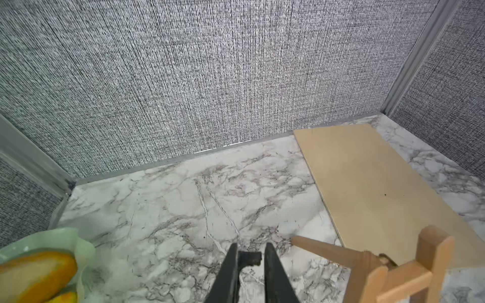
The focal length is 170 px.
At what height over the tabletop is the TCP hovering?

~284 mm

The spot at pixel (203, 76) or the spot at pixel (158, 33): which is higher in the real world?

The spot at pixel (158, 33)

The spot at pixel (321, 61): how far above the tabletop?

~200 mm

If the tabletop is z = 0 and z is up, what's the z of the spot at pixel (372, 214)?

~0 mm

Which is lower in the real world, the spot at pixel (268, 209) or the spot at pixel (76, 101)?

The spot at pixel (268, 209)

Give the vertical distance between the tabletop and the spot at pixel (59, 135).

~118 mm

